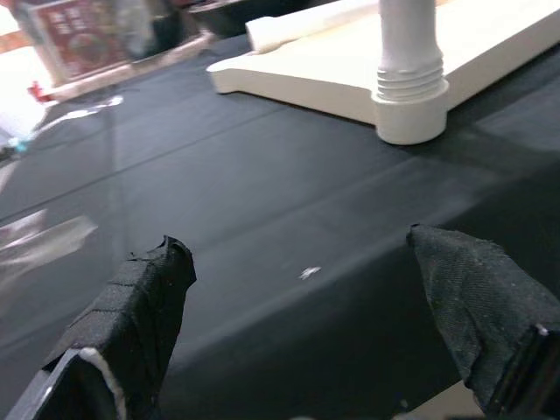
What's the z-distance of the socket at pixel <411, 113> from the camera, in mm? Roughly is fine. 246mm
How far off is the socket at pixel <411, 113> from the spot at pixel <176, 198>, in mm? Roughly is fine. 190mm
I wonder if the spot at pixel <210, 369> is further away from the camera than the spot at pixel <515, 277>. yes
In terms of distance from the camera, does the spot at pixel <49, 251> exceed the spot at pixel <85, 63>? no
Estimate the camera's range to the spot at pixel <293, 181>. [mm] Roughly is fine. 265mm
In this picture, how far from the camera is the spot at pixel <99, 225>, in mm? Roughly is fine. 287mm
